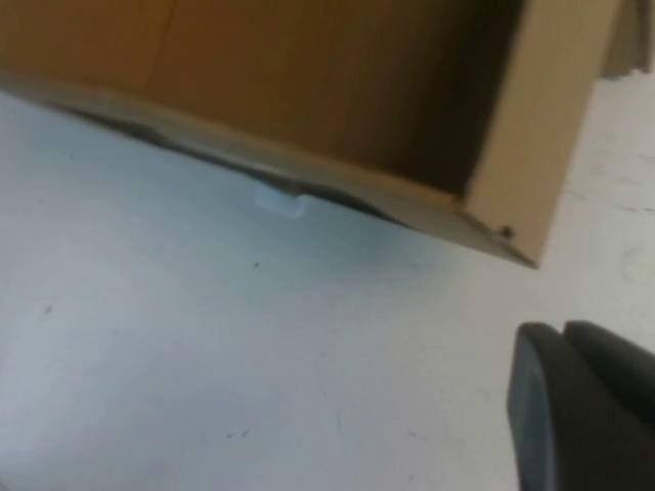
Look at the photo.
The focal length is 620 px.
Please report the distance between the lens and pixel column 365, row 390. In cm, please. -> 39.2 cm from the camera.
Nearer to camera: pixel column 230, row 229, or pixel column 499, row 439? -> It's pixel column 499, row 439.
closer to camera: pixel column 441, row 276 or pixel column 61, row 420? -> pixel column 441, row 276
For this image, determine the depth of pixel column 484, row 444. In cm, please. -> Pixel column 484, row 444 sits about 35.4 cm away.
